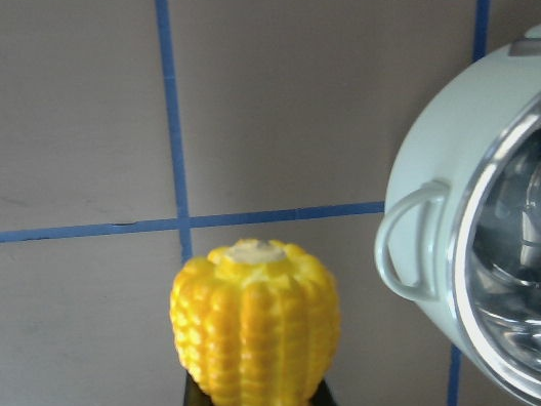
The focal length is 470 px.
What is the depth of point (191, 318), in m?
0.132
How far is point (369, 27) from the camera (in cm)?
36.4
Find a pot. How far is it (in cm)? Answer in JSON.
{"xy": [457, 242], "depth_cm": 27.1}
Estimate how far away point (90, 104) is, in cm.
38.9
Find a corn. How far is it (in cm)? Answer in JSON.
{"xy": [255, 317], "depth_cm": 12.5}
